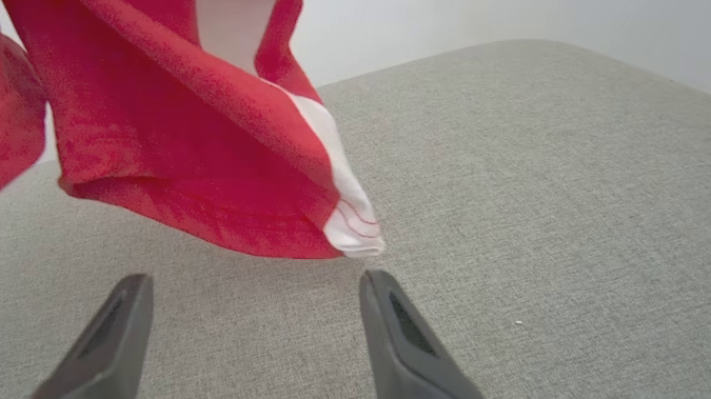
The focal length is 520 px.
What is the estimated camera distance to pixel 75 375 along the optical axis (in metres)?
0.073

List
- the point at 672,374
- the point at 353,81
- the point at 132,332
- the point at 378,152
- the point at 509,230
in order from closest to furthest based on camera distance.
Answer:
the point at 132,332 < the point at 672,374 < the point at 509,230 < the point at 378,152 < the point at 353,81

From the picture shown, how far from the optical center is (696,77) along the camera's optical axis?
0.778 m

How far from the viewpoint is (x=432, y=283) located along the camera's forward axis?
0.784 feet

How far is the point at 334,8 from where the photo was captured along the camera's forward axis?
0.645 meters

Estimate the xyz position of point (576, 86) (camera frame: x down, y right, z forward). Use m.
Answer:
(-0.078, 0.157, 0.408)

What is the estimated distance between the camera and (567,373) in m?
0.198

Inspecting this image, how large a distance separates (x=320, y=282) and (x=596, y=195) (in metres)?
0.147

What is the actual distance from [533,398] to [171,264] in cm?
18.6

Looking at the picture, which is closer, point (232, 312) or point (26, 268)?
point (232, 312)

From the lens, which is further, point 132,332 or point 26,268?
point 26,268

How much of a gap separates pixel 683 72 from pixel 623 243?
63.6cm

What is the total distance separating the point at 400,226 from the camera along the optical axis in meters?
0.274

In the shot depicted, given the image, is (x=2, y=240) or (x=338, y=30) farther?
(x=338, y=30)

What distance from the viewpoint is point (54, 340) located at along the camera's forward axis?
0.229m

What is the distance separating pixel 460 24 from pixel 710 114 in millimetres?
385

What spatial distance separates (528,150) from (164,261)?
22.0cm

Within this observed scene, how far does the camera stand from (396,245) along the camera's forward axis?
263 millimetres

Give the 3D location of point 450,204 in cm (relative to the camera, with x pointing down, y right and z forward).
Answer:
(0.4, 5.0, 28.7)

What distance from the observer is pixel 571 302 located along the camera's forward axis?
22.5 cm

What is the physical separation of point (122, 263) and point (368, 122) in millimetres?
201

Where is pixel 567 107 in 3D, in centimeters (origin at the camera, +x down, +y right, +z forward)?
(-5.8, 13.8, 37.4)

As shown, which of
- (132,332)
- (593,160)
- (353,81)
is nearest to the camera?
(132,332)
